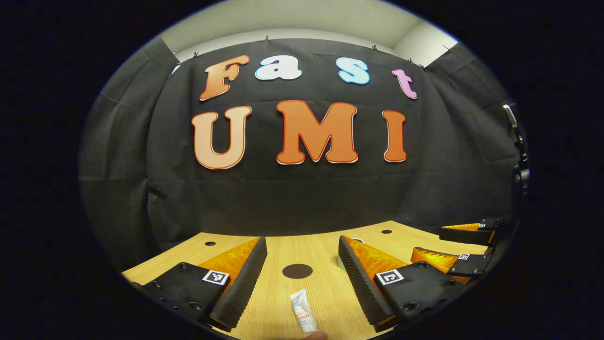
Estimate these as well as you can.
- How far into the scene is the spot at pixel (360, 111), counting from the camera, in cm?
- 63.4 centimeters
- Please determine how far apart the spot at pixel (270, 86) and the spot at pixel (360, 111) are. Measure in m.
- 0.448 meters
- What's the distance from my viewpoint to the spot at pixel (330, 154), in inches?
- 24.7 inches
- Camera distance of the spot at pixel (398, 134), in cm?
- 65.4 centimeters
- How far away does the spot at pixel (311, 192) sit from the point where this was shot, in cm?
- 63.7 centimeters
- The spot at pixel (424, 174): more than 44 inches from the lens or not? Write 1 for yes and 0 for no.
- 0
